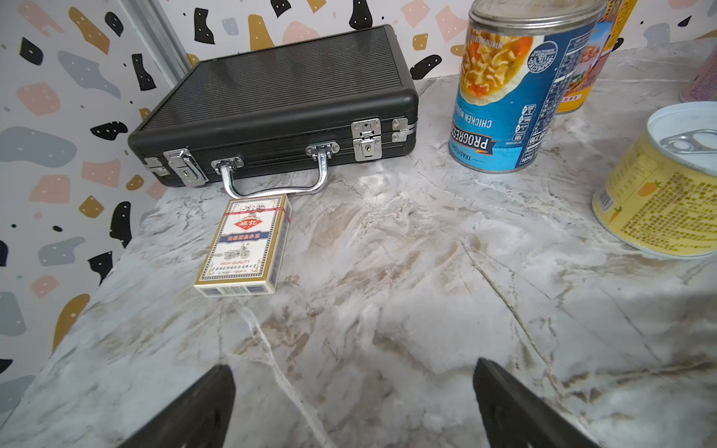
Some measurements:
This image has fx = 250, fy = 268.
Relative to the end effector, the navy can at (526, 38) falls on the right.
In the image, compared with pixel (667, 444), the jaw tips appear higher.
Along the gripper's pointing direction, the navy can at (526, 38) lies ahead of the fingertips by 5.5 inches.
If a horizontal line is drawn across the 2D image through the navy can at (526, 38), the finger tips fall below it.
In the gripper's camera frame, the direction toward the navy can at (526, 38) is up.
